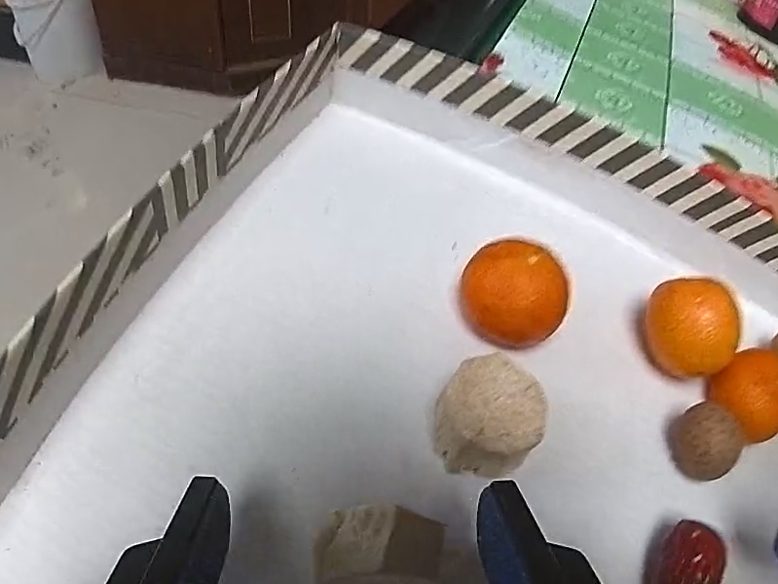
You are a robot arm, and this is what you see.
Which side of the tan chunk, right or left as the camera sees it, would you poke so that it slides closer to the red date? -> Left.
Listing them left to right as the camera sees them, which should I name first, the tan chunk or the red date? -> The tan chunk.
In image coordinates where y increases downward, which object has the smaller y value: the beige cylinder at pixel <491, 413> or the tan chunk? -> The beige cylinder.
